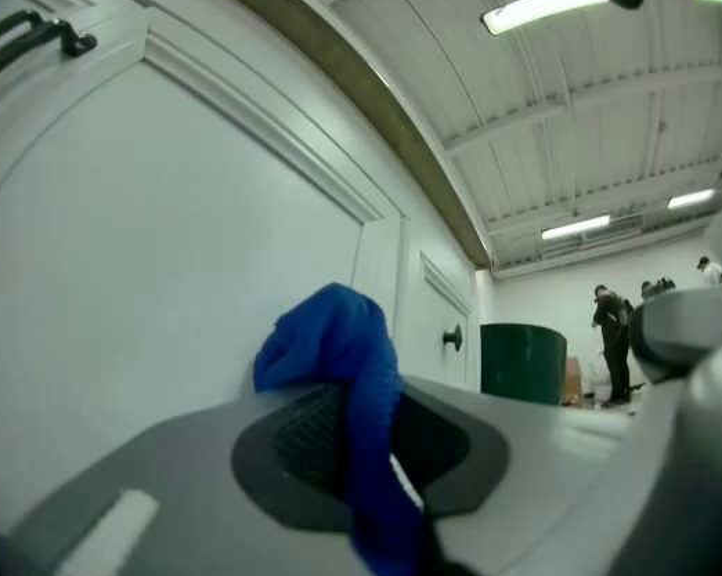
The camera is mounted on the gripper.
Please report the distance between the lens and point (x=197, y=107). Reply in plain English.
Along the camera's viewing axis, point (x=197, y=107) is 7.1 centimeters out.
Please report the distance between the lens and point (x=371, y=79). Reply in plain English.
Along the camera's viewing axis, point (x=371, y=79) is 15.8 centimeters out.
Please report the distance between the lens and point (x=328, y=78). Reply in plain English.
Along the camera's viewing axis, point (x=328, y=78) is 15.4 centimeters out.
Please report the distance between the lens and point (x=437, y=303). Reply in plain English.
Along the camera's viewing axis, point (x=437, y=303) is 25.9 centimeters out.
Please report the distance between the lens and point (x=498, y=130). Reply in plain English.
Along the camera's viewing axis, point (x=498, y=130) is 158.4 centimeters out.
Please report the distance between the lens and point (x=549, y=289). Reply in plain English.
Along the camera's viewing axis, point (x=549, y=289) is 329.0 centimeters out.
